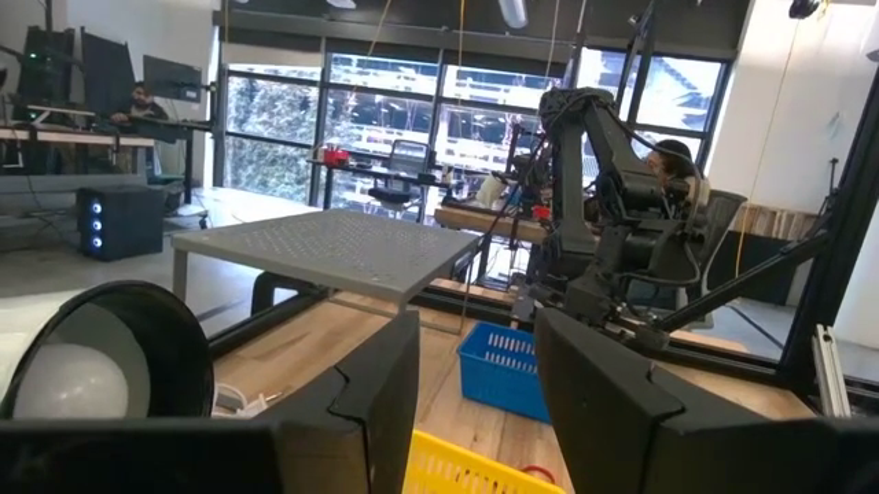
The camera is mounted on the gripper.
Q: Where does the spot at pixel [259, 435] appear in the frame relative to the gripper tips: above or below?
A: below
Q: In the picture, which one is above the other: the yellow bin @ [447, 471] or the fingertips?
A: the fingertips
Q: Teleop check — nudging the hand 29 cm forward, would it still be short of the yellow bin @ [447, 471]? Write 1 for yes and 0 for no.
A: 0
